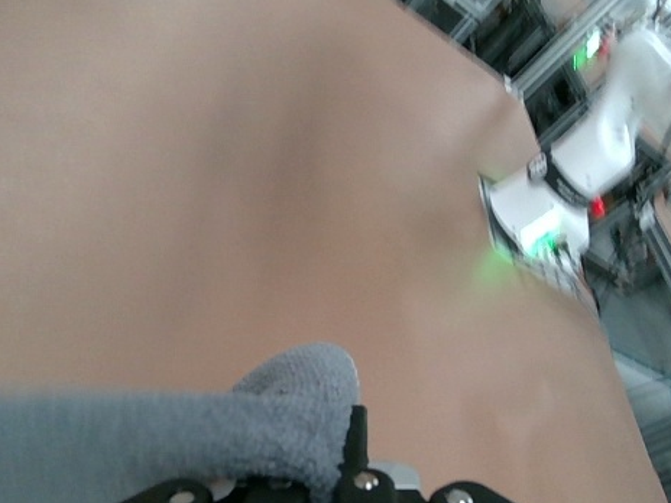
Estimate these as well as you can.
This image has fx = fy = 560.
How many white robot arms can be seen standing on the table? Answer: There is one white robot arm.
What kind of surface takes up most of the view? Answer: A smooth, tan tabletop
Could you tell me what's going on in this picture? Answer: A gripper holds a fuzzy gray cloth above a tan tabletop, with a white robot arm glowing green at its base near the table's far edge.
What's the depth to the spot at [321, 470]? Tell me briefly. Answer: Depth: 12.3 centimeters.
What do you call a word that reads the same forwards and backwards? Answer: A palindrome
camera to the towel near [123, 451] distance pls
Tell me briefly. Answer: About 14.8 centimeters from the camera.
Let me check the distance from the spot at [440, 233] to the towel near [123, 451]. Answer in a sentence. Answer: I get 75.1 centimeters.
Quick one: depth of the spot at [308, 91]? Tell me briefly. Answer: 88.6 centimeters, roughly.
